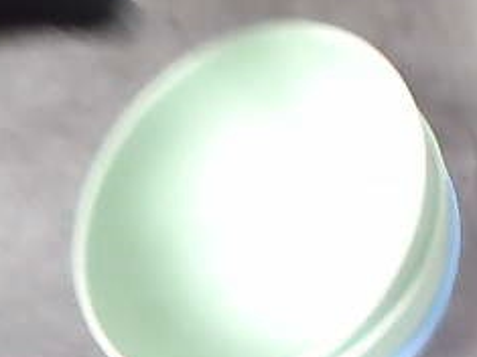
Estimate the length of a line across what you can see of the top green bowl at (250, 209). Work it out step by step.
Actual size: about 12.7 cm
Edge pixels: (108, 353), (393, 68)
Apparent size = sqrt((393 - 108)^2 + (353 - 68)^2) = 403 px
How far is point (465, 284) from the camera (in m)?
0.37
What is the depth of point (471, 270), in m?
0.37
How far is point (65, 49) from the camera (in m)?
0.47
